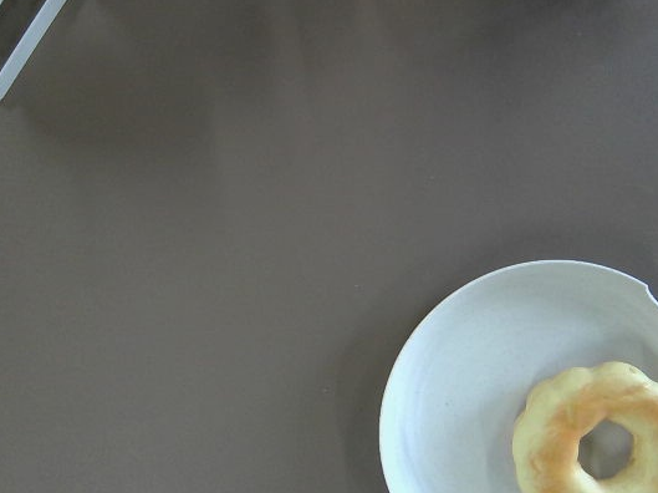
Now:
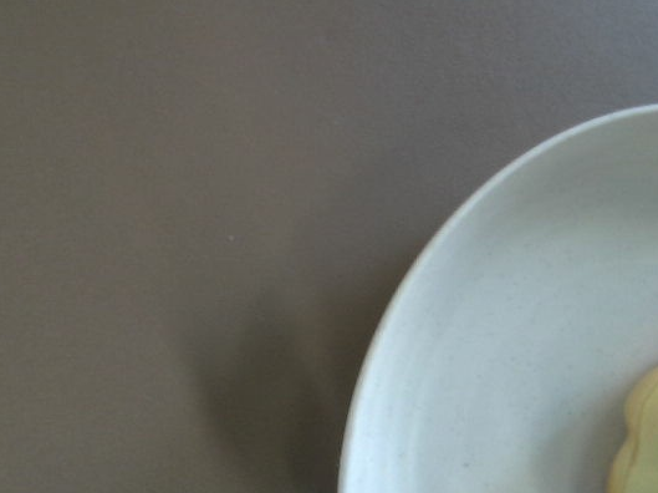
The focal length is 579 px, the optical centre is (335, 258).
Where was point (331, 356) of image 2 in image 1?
[371, 334]
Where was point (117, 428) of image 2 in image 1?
[277, 348]
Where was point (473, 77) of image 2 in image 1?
[459, 215]
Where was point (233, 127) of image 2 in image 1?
[343, 227]
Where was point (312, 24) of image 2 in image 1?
[386, 183]
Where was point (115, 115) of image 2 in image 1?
[293, 216]
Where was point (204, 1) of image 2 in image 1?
[338, 169]
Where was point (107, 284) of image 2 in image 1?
[281, 288]
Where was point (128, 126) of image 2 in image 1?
[298, 222]
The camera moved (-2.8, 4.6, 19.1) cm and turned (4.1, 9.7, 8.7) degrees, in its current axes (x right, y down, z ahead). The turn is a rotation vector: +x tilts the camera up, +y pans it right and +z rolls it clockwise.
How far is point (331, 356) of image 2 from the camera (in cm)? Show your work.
Match in image 1: (371, 334)
Lens distortion: small
Without the rotation = (371, 334) rotated by (-4.1, -9.7, -8.7) degrees = (287, 378)
Disparity in x = 287 − 331 = -44 px
Pixels from centre = 287 − 335 = -48 px
Depth = (focal length × move right − pixels from centre × move ahead) / disparity = (579 × (-2.8) − (-48) × 19.1) / (-44) = (-1621.2 − (-916.8)) / (-44) = -704.4 / (-44) = 16.0 cm
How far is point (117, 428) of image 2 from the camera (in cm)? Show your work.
Match in image 1: (277, 348)
Lens distortion: small
Without the rotation = (277, 348) rotated by (-4.1, -9.7, -8.7) degrees = (192, 410)
Disparity in x = 192 − 117 = 75 px
Pixels from centre = 192 − 335 = -143 px
Depth = (focal length × move right − pixels from centre × move ahead) / disparity = (579 × (-2.8) − (-143) × 19.1) / 75 = (-1621.2 − (-2731.3)) / 75 = 1110.1 / 75 = 14.8 cm
